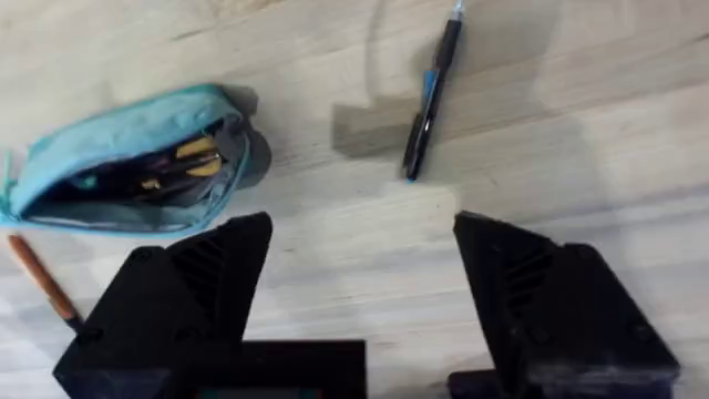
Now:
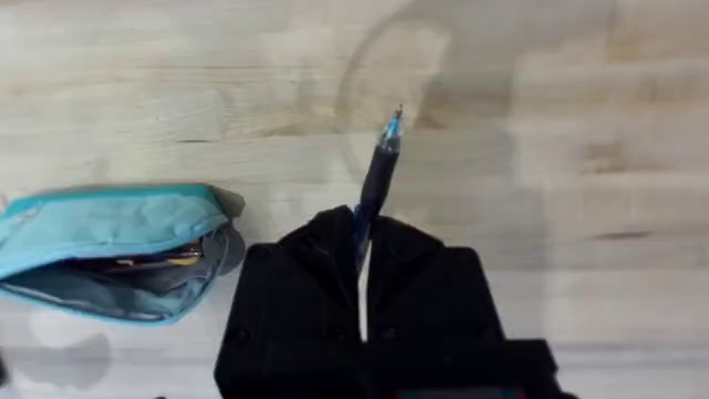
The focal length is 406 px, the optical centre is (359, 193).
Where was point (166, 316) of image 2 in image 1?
[193, 223]
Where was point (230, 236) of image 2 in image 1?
[251, 139]
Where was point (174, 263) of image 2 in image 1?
[199, 175]
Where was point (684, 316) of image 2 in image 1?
out of view
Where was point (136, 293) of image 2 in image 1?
[164, 210]
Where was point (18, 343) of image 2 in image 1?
[85, 292]
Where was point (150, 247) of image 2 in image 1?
[152, 142]
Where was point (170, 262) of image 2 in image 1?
[195, 175]
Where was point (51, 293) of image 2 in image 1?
[77, 219]
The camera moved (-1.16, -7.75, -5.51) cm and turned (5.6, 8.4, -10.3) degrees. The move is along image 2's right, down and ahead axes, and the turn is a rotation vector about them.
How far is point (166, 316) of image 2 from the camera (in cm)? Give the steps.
Match in image 1: (193, 223)
Lens distortion: small
Corrected for the turn = (193, 223) rotated by (-5.6, -8.4, 10.3) degrees = (110, 228)
Shift in y = 228 - 316 = -88 px
Pixels from centre = 228 - 193 = 35 px
Depth = (focal length · move down - pixels from centre · move ahead) / shift = (406 · (-7.75) - 35 · (-5.51)) / (-88) = (-3146.5 - (-192.85)) / (-88) = -2953.65 / (-88) = 33.6 cm
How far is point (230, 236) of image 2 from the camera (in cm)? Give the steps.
Match in image 1: (251, 139)
Lens distortion: small
Corrected for the turn = (251, 139) rotated by (-5.6, -8.4, 10.3) degrees = (195, 153)
Shift in y = 153 - 236 = -83 px
Pixels from centre = 153 - 193 = -40 px
Depth = (focal length · move down - pixels from centre · move ahead) / shift = (406 · (-7.75) - (-40) · (-5.51)) / (-83) = (-3146.5 - 220.4) / (-83) = -3366.9 / (-83) = 40.6 cm
